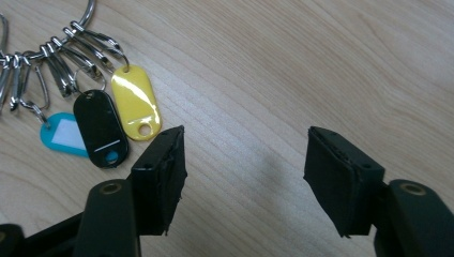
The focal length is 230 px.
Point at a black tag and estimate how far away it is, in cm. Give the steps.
Position in the image: (95, 112)
Edge pixels: (81, 135), (119, 122)
Size in pixels = √((119 − 81)² + (135 − 122)²) = 40 px
Actual size ≈ 2.1 cm
Distance = focal length × actual size / size in pixels = 230 × 2.1 / 40 = 12.1 cm
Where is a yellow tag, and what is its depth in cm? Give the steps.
Position in the image: (139, 115)
Edge pixels: (118, 108), (153, 97)
Size in pixels = √((153 − 118)² + (108 − 97)²) = 37 px
Actual size ≈ 2.1 cm
Distance = focal length × actual size / size in pixels = 230 × 2.1 / 37 = 13.1 cm
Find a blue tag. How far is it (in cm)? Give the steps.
Position in the image: (60, 136)
Edge pixels: (62, 151), (70, 114)
Size in pixels = √((70 − 62)² + (151 − 114)²) = 38 px
Actual size ≈ 2.1 cm
Distance = focal length × actual size / size in pixels = 230 × 2.1 / 38 = 12.7 cm
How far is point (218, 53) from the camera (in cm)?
15.1
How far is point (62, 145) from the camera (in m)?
0.127
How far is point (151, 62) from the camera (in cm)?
14.7
